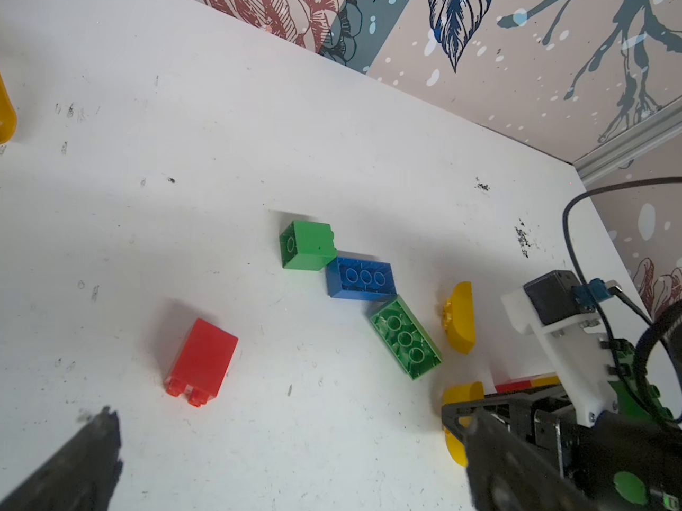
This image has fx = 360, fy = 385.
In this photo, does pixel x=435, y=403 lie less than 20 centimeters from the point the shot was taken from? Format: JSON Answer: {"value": false}
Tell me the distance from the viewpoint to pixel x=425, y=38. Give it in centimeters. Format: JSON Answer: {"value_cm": 53.8}
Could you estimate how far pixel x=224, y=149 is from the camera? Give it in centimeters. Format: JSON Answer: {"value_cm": 33.5}
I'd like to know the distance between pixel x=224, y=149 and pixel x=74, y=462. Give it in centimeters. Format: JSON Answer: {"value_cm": 30.3}
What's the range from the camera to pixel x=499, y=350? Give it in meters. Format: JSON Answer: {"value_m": 0.440}
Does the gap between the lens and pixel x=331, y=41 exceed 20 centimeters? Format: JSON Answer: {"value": true}
